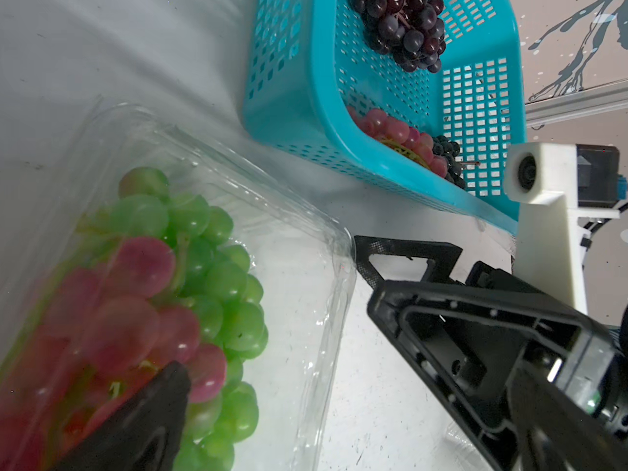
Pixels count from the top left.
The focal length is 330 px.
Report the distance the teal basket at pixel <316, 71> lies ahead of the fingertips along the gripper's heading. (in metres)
That'd be 0.059 metres.
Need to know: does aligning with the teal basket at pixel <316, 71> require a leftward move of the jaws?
yes
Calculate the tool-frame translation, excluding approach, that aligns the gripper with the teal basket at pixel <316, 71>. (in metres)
Move 0.010 metres left and 0.071 metres up.
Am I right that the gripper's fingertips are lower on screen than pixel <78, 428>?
No.
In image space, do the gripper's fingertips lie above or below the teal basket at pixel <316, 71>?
In the shot, the gripper's fingertips are below the teal basket at pixel <316, 71>.
